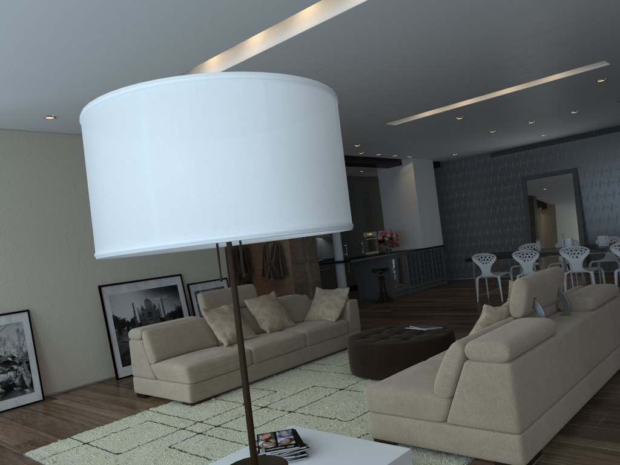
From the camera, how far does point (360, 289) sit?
38.6 ft

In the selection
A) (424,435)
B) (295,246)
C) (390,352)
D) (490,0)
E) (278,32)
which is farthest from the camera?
(295,246)

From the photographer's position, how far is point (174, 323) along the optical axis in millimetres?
5509

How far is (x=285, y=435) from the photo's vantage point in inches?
121

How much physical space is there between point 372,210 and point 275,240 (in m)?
13.1

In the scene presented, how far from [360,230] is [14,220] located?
9539 mm

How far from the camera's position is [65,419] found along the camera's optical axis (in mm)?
4922

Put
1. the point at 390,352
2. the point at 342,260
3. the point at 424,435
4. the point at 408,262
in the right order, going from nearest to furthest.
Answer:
1. the point at 424,435
2. the point at 390,352
3. the point at 342,260
4. the point at 408,262

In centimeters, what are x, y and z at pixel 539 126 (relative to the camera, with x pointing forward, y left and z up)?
(995, -425, 197)

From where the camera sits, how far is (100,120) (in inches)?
48.7

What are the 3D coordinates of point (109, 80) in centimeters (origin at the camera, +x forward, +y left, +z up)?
(480, 180, 136)

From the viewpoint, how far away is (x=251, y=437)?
4.85 feet

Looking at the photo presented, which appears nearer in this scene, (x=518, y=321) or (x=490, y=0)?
(x=518, y=321)

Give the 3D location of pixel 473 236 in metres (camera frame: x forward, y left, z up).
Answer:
(13.29, -4.04, -0.10)

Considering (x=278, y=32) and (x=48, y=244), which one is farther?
(x=48, y=244)

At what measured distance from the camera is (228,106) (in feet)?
3.84

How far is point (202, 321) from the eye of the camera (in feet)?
18.7

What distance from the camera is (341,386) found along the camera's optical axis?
15.9 feet

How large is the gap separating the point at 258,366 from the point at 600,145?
939cm

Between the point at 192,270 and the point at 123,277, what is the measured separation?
1045 millimetres

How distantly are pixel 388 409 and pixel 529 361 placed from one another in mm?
905

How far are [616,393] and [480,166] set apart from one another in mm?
9791

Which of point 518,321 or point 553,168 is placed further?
point 553,168
